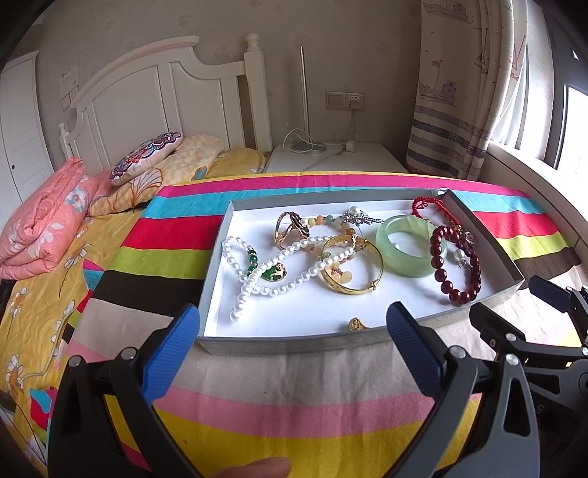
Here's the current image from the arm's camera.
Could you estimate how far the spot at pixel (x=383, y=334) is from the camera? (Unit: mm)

134 millimetres

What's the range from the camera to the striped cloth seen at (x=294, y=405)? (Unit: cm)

12.0 centimetres

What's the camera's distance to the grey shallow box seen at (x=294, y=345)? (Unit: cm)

13.7 centimetres

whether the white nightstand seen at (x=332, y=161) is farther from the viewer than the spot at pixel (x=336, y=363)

yes

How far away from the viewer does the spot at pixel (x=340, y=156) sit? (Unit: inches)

32.7 inches

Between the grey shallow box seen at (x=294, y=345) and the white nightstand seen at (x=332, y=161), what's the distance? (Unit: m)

0.760 metres

